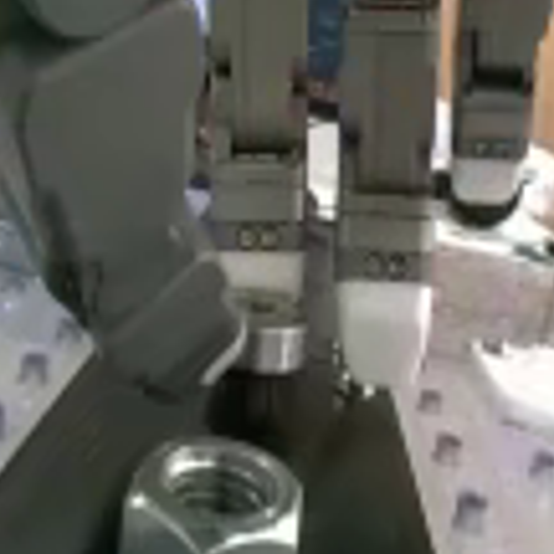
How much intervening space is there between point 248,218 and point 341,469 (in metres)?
0.055

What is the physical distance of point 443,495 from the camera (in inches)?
5.74

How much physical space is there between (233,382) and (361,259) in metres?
0.038

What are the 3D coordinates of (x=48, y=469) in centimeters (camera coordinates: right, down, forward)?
(-3.5, 2.2, 11.4)

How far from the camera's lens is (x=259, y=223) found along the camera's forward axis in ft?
0.544

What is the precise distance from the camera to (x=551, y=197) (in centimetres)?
112.6

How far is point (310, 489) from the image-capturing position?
0.399ft

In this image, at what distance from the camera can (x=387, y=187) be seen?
0.526 ft

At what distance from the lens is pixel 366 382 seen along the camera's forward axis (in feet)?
0.548

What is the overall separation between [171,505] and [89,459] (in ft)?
0.160

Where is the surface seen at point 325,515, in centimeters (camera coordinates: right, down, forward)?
(0.8, 2.9, 11.5)

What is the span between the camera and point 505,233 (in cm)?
97.7

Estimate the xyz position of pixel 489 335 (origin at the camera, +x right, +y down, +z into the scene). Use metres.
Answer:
(0.079, 0.016, 0.254)

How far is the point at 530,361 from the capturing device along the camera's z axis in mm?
207

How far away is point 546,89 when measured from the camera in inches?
95.20
